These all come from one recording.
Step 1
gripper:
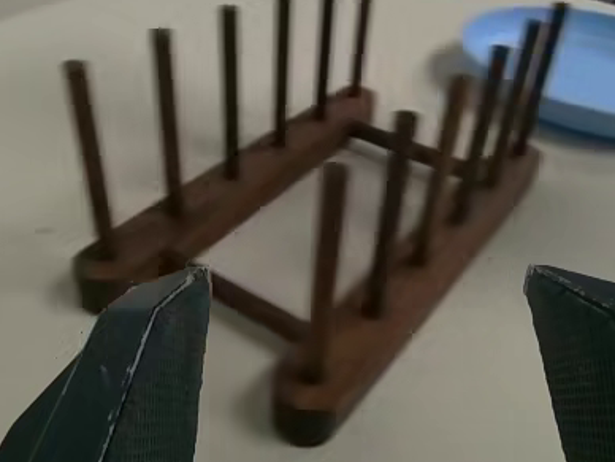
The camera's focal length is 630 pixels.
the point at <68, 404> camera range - 66 mm
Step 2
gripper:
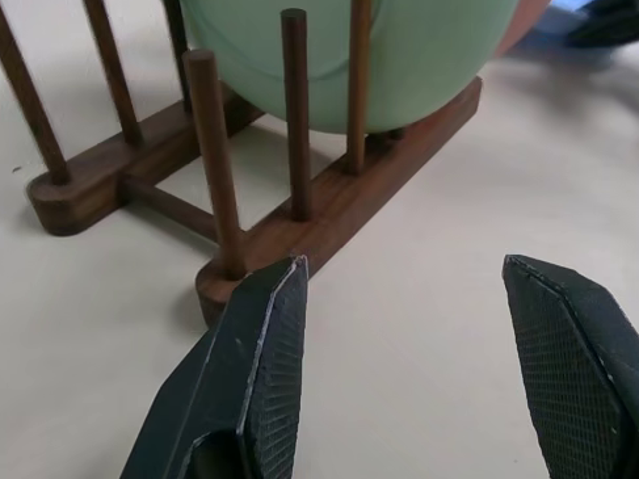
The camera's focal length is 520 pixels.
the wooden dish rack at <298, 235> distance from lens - 196 mm
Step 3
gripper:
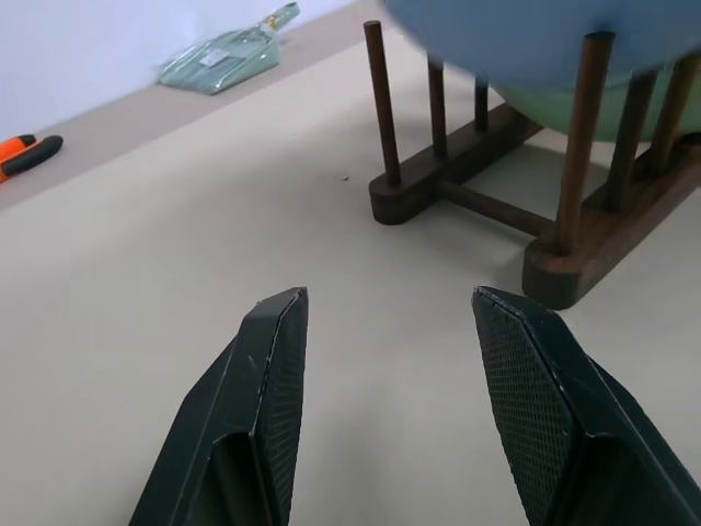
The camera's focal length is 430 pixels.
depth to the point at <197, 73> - 514 mm
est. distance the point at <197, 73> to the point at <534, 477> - 557 mm
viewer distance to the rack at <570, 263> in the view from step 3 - 163 mm
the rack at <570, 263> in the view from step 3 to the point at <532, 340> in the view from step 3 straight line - 105 mm
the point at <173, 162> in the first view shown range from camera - 251 mm
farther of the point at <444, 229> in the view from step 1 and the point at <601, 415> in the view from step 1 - the point at <444, 229> in the view from step 1
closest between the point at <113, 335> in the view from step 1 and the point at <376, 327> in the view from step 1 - the point at <113, 335> in the view from step 1
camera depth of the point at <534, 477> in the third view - 71 mm
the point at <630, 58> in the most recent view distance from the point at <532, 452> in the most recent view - 120 mm
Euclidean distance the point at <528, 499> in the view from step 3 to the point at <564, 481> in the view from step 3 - 14 mm
